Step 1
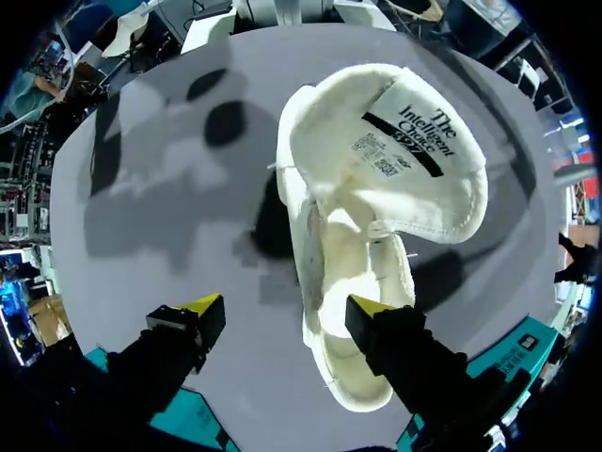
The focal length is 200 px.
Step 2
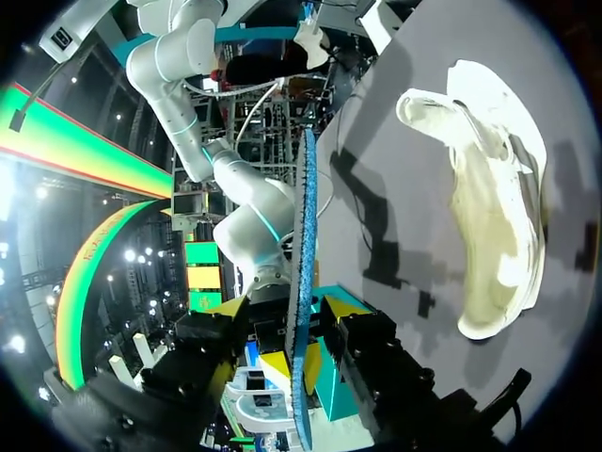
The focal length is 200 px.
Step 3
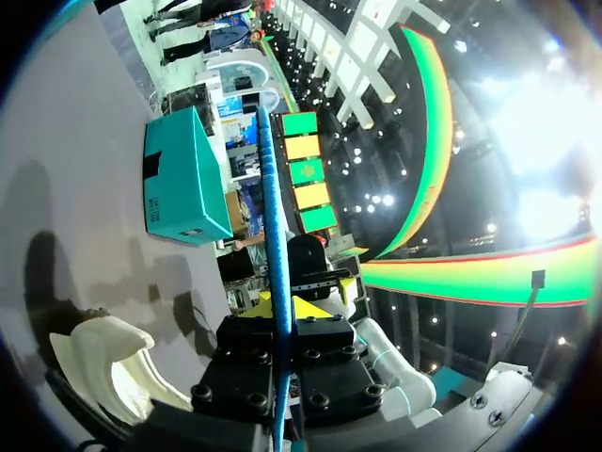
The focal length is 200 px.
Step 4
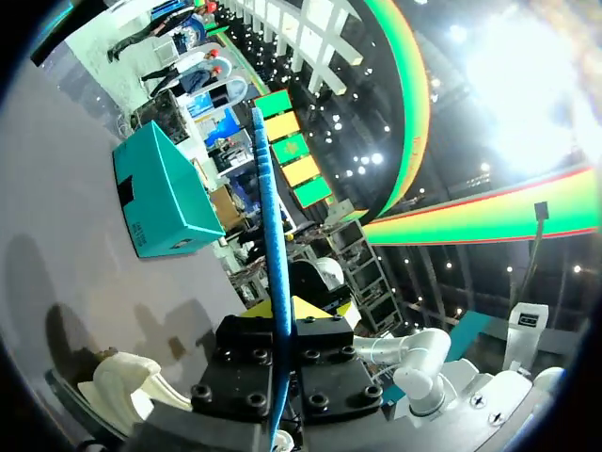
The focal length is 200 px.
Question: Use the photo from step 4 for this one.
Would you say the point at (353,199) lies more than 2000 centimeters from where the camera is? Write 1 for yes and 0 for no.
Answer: 0

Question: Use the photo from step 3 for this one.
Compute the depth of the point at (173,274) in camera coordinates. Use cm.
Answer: Looks like 41.8 centimeters.

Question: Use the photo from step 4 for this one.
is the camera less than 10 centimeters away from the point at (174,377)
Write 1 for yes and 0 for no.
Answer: 0

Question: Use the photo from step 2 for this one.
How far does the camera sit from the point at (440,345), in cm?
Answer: Looks like 21.5 centimeters.

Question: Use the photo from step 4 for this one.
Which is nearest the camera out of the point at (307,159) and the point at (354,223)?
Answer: The nearer one is the point at (354,223).

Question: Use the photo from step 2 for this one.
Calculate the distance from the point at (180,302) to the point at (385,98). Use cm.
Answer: Best guess: 790.2 centimeters.

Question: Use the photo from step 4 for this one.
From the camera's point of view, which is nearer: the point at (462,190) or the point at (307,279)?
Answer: The point at (307,279) is the nearer one.

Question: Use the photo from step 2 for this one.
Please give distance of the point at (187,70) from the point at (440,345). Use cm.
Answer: Roughly 66.4 centimeters in a straight line.

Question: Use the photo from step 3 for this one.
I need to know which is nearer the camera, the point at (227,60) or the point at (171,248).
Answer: It looks like the point at (171,248) is nearer.

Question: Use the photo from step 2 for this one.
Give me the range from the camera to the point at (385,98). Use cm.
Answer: I'd say 33.5 centimeters.

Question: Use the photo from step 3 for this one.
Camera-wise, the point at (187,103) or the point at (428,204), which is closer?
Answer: I'd say the point at (187,103).

